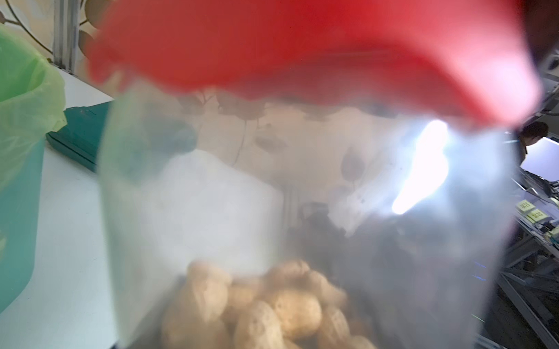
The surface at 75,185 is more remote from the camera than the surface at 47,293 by 106 mm.
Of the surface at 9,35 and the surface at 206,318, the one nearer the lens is the surface at 206,318.
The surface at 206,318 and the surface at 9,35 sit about 252 mm from each other.
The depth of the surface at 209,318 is 136 mm.
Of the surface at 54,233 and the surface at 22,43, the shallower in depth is the surface at 22,43.
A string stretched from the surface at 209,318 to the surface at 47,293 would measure 290 mm.
